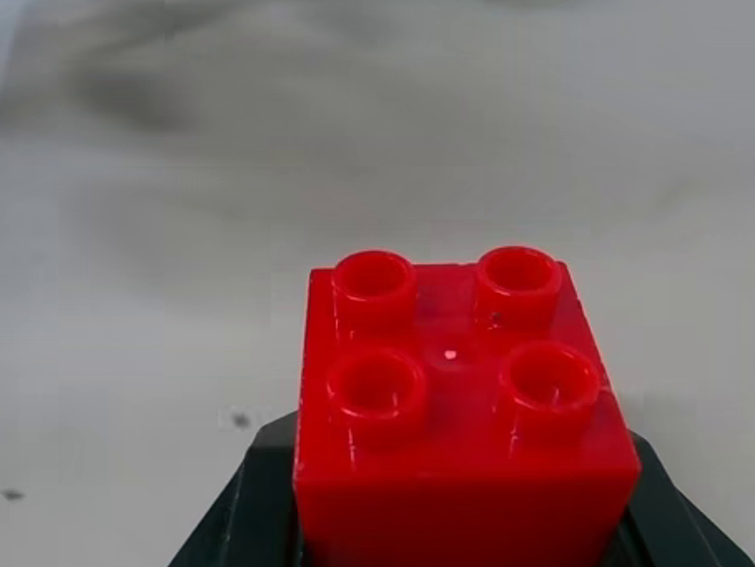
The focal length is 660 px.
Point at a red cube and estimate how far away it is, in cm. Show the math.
Position in the image: (468, 468)
Opposite edges: (296, 454), (633, 445)
Size in the image = sqrt((633 - 296)**2 + (454 - 445)**2) = 337 px
Real size ~ 3.2 cm
Depth = focal length * real size / size in the image = 660 * 3.2 / 337 = 6.3 cm
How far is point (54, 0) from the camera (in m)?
0.286
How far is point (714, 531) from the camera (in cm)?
6.7
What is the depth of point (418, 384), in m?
0.062
